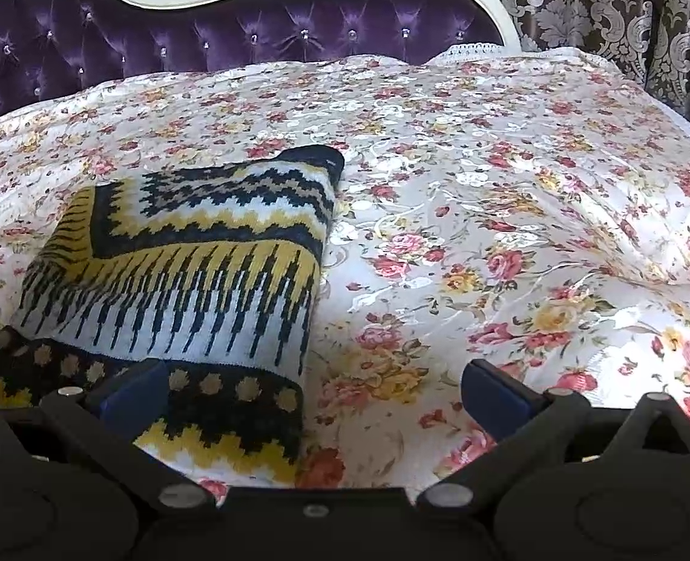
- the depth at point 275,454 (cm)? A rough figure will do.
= 17
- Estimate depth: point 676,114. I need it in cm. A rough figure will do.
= 57
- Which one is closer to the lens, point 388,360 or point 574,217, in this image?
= point 388,360
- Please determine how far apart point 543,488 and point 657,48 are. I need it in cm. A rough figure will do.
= 89
